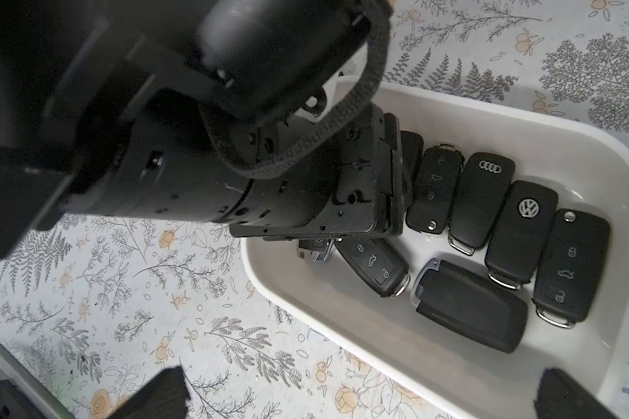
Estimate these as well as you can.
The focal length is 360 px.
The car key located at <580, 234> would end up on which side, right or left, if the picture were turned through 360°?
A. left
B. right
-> B
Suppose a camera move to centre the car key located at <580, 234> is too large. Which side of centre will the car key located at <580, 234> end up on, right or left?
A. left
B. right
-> A
